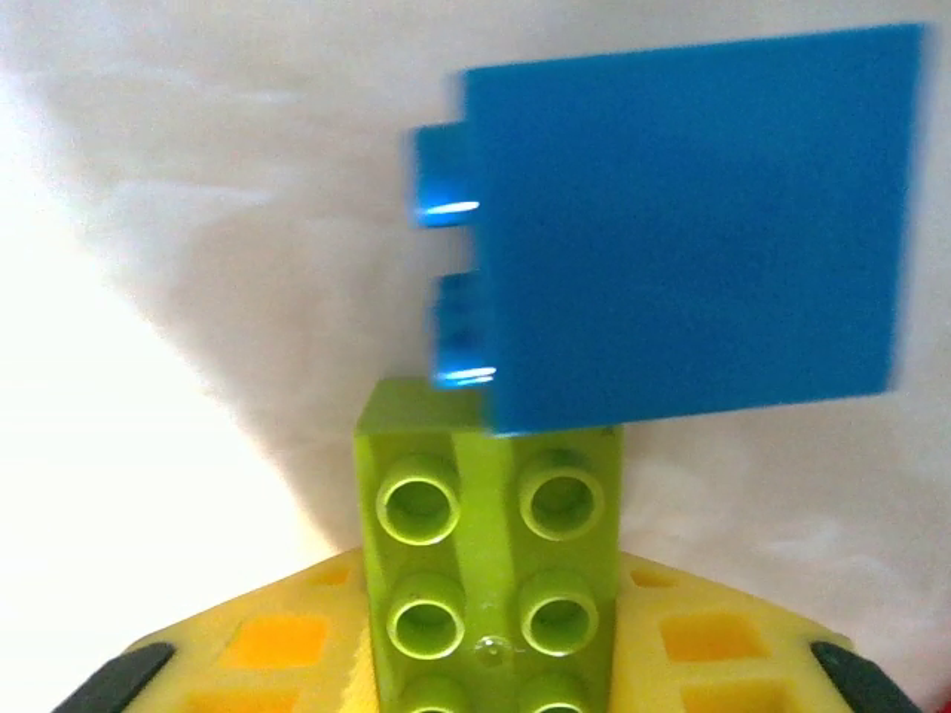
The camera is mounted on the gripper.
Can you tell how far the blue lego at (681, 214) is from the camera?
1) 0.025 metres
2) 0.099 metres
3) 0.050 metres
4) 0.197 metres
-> 3) 0.050 metres
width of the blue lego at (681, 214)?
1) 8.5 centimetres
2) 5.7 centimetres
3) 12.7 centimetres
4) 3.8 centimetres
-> 4) 3.8 centimetres
